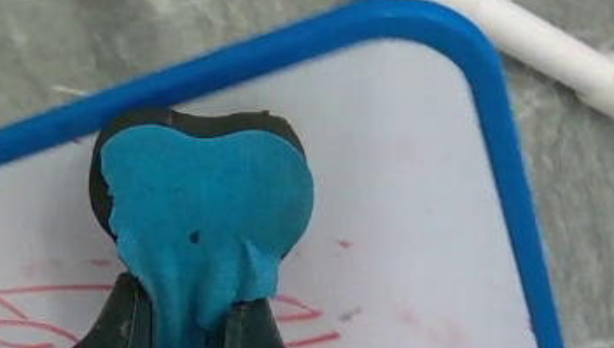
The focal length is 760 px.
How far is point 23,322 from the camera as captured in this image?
17.2cm

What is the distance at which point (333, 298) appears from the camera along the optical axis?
171mm

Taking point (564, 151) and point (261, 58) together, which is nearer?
point (261, 58)

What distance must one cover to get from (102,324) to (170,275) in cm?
1.6

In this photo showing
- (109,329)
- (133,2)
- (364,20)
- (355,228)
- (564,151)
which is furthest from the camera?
(564,151)

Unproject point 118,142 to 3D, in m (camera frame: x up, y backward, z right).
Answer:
(0.005, -0.122, -0.031)

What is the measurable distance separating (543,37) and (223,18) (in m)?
0.189

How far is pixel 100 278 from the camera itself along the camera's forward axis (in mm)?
164

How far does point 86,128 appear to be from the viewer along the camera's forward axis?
0.445ft

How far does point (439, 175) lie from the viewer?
0.151 metres

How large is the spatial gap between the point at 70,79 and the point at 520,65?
273 mm

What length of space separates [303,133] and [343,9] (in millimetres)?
24

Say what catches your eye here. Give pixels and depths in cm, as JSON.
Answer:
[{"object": "rubbery blue eraser", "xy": [203, 193], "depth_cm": 12.3}]

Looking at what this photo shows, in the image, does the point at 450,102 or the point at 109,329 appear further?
the point at 450,102

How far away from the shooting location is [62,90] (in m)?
0.314

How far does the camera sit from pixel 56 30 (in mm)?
312

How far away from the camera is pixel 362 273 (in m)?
0.167

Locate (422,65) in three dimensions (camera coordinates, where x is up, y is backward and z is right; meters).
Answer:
(0.019, -0.136, 0.020)
